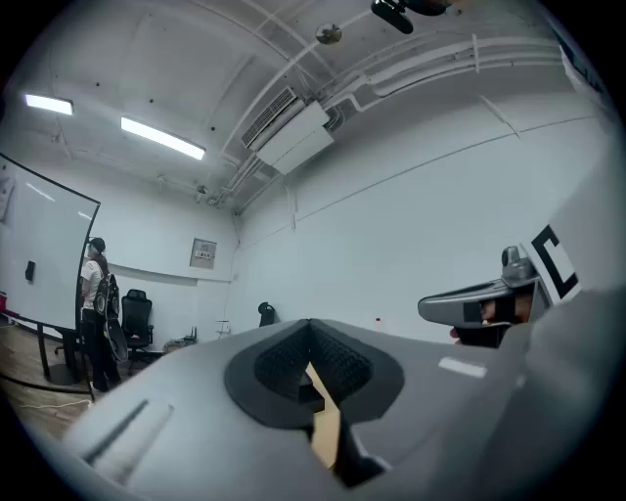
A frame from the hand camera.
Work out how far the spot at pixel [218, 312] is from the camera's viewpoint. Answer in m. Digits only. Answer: 2.63
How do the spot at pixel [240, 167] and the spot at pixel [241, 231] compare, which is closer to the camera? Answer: spot at pixel [240, 167]
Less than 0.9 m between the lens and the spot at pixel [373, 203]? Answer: no
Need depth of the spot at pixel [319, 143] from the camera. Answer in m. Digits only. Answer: 1.68
